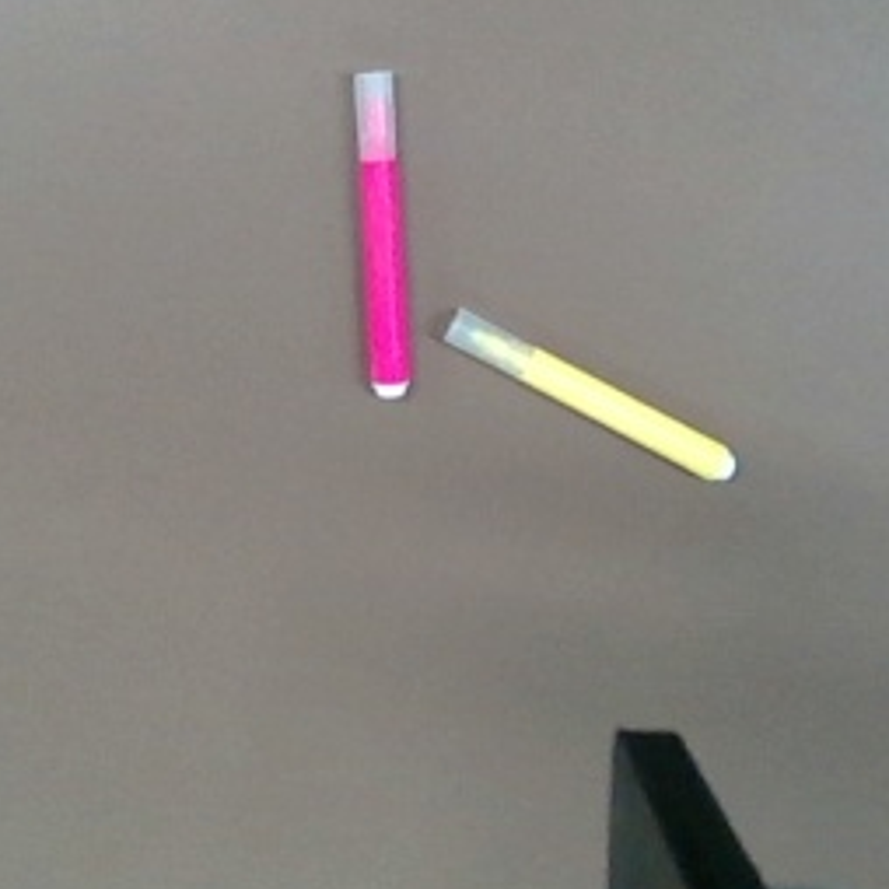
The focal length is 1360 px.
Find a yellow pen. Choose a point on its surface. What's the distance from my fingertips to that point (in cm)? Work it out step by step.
Where the fingertips would meet: at (227, 764), depth ≈ 16.4 cm
Yellow pen: at (593, 397), depth ≈ 55.9 cm
Ahead = object depth - fingertip depth = 55.9 - 16.4 = 39.5 cm
Right of the fingertips ≈ 12.5 cm
Down from the fingertips ≈ -0.8 cm
Distance = √(ahead² + right² + down²) = √(39.5² + 12.5² + (-0.8)²) = 41.4 cm
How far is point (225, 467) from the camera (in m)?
0.570
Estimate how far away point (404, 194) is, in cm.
55.7
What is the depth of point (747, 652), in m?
0.579
